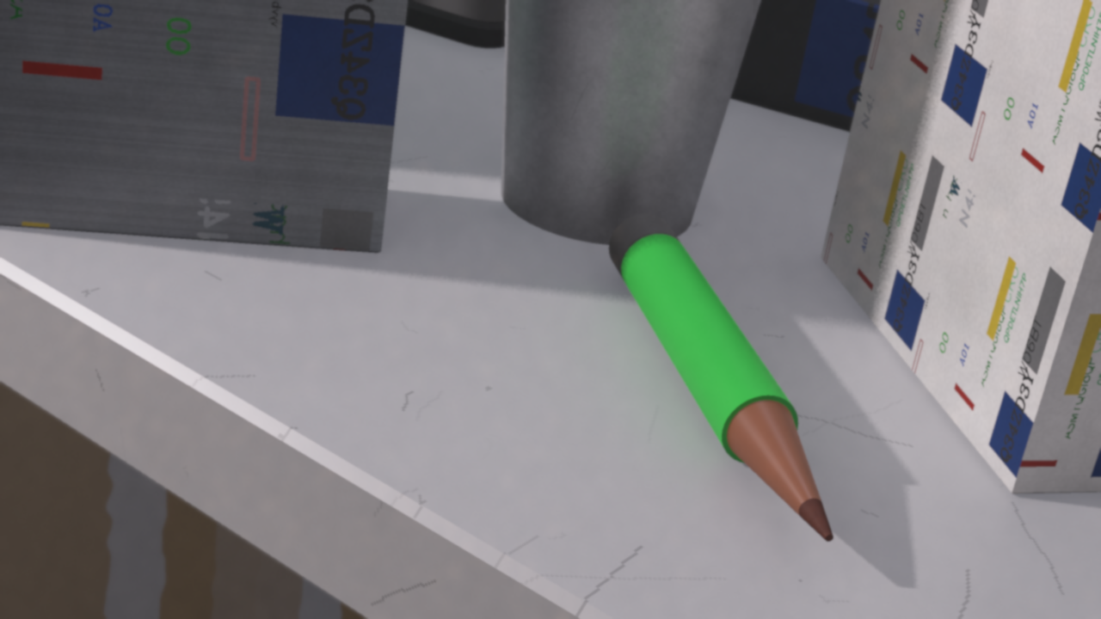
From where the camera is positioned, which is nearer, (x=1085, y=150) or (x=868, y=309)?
(x=1085, y=150)

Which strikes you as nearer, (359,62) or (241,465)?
(241,465)

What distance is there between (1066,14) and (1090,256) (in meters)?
0.045

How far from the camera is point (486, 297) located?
14.71 inches

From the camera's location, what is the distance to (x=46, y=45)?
13.92 inches

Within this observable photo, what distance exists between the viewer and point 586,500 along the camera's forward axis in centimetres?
30.8

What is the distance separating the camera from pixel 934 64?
362mm

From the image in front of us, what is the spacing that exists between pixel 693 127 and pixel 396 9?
3.07 inches

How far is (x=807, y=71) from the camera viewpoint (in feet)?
1.632

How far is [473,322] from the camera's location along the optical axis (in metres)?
0.363

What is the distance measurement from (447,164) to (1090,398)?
0.179m

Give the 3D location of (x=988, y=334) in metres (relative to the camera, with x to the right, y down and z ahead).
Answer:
(0.086, 0.005, 0.339)

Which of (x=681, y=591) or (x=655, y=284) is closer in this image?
(x=681, y=591)

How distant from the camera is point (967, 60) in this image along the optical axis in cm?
34.9

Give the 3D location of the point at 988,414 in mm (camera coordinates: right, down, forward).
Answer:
(86, 21, 339)

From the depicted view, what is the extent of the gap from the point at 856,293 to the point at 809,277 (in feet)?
0.047

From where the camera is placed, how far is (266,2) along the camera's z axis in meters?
0.355

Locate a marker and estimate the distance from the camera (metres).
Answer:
(716, 363), 0.332 metres
